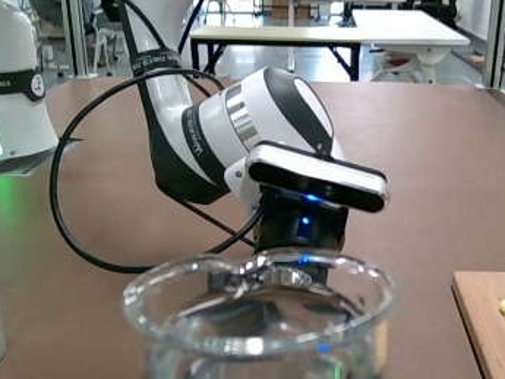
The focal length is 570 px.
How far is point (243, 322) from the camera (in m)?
0.119
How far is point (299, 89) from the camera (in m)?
0.460
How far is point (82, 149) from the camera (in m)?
1.012
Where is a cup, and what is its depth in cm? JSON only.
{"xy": [265, 346], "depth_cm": 9.6}
